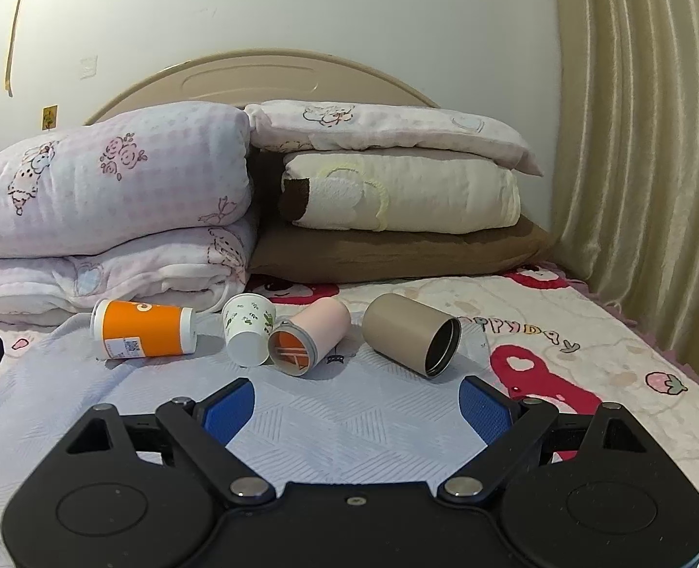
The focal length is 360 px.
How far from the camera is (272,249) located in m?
0.67

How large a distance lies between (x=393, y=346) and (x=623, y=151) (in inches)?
39.50

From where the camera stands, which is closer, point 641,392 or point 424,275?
point 641,392

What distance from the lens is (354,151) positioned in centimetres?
65.2

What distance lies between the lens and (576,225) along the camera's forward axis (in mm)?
1066

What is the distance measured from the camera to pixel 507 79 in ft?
3.46

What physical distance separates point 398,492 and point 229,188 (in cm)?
55.1

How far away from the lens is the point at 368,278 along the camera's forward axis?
706 millimetres

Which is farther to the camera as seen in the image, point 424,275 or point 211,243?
point 424,275

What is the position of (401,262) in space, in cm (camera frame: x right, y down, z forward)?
(10.1, -4.3, 69.9)

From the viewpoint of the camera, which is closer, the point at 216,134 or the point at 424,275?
the point at 216,134

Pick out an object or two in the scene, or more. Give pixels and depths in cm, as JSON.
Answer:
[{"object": "tan cylinder cup", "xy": [411, 339], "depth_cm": 39.6}, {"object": "small white leaf-print cup", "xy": [249, 335], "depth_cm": 40.3}, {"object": "curtain", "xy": [646, 181], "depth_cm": 74.9}, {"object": "orange paper cup", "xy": [144, 335], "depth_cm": 39.4}]

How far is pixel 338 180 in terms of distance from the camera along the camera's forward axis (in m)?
0.62

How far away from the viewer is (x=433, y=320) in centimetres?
39.0

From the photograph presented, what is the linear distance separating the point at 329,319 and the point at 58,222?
18.74 inches

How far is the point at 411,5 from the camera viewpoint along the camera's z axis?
93.2 cm

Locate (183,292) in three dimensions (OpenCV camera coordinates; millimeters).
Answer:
(-266, 12, 540)

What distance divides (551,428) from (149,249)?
58.4cm
